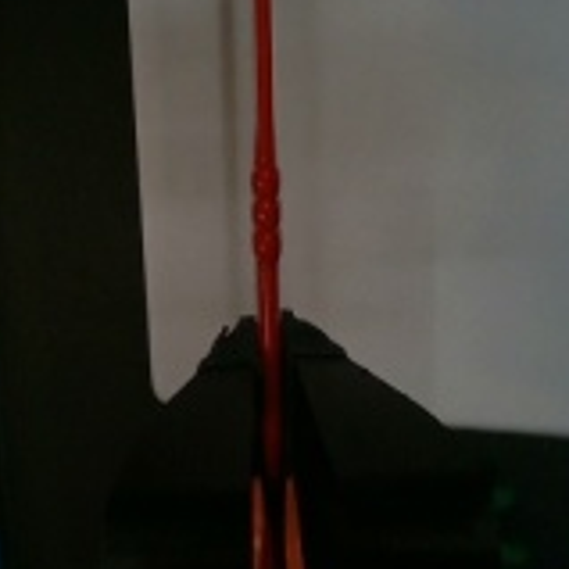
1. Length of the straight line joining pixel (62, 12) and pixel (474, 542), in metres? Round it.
That's roughly 0.27 metres.
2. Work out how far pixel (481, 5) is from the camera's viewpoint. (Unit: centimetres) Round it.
Close to 22 centimetres.
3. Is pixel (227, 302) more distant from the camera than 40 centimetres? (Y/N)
N
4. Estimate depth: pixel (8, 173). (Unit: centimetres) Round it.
Looks like 29 centimetres.
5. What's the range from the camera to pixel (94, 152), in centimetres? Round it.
Depth: 28 centimetres.
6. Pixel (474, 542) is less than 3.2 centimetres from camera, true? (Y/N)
N
